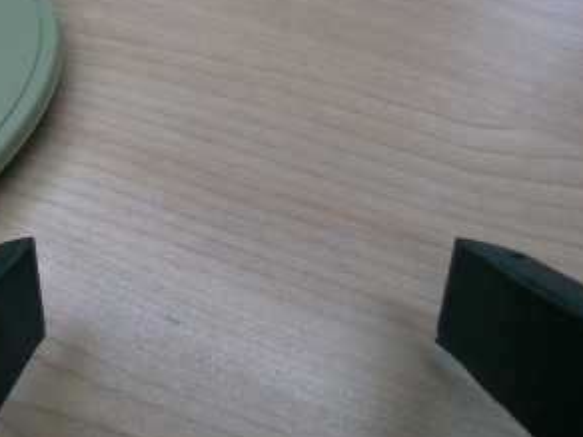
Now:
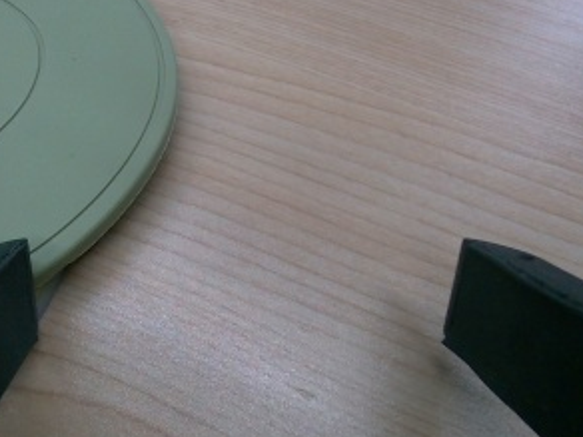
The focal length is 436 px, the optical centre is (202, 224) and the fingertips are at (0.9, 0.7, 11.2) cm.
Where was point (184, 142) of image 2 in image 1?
[79, 110]
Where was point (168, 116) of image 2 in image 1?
[43, 84]
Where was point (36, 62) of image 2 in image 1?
out of view
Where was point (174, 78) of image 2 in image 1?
[55, 50]
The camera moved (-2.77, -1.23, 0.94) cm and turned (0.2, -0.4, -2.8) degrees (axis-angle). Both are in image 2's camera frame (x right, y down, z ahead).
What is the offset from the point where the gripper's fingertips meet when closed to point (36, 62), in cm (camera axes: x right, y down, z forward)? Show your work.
In image 1: out of view, so can't triangulate
Estimated depth ≈ 11.5 cm
Right of the camera = (x − centre x) × depth / focal length = (36 − 202) × 11.5 / 436 = -4.4 cm
Down from the camera = (y − centre y) × depth / focal length = (62 − 224) × 11.5 / 436 = -4.3 cm
Offset = (right, down, depth) − fingertips = (-4.4, -4.3, 11.5) − (0.9, 0.7, 11.2) = (-5.3, -5.0, 0.3) cm
Would closing now pinch that exact spot? no
